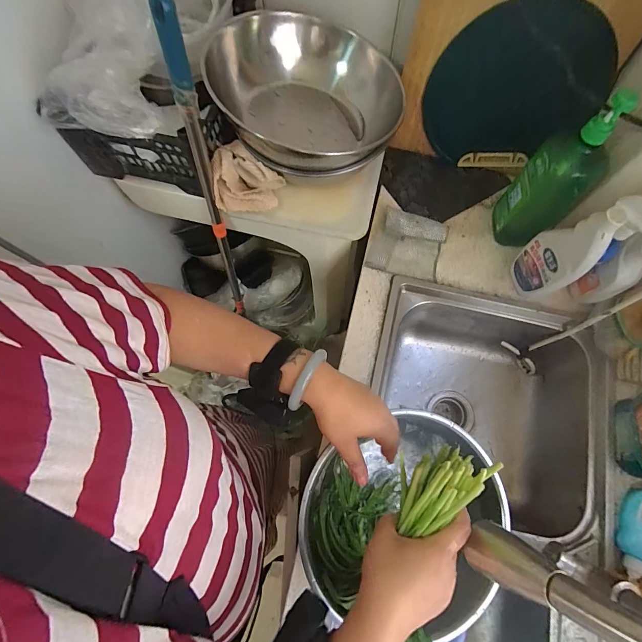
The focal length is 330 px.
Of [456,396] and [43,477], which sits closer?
[43,477]

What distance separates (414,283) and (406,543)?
1.495ft

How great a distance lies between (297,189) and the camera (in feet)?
2.068

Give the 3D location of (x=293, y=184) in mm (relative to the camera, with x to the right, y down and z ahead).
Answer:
(-47, -248, 628)

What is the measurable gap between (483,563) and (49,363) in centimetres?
42.3

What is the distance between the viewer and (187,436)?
30.8cm

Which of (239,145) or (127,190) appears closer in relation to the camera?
(239,145)

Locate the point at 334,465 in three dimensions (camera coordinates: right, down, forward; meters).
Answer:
(0.023, 0.234, 0.520)

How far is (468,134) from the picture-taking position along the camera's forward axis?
2.256ft

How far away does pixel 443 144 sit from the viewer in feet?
2.344

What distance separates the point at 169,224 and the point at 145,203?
196mm

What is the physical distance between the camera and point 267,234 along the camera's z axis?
692 mm

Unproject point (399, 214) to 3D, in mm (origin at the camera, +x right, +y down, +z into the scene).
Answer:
(162, -215, 682)

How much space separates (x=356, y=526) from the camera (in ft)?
1.597

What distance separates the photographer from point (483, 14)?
52.9 cm

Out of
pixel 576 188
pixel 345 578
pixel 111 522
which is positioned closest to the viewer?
pixel 111 522

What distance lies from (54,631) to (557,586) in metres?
0.353

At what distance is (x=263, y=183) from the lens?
0.603m

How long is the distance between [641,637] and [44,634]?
0.368 meters

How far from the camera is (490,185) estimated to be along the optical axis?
0.728 meters

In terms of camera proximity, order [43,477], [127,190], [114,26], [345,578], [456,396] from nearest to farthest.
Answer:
1. [43,477]
2. [345,578]
3. [114,26]
4. [127,190]
5. [456,396]

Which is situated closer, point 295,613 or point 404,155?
point 295,613

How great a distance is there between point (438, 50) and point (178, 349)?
646 millimetres
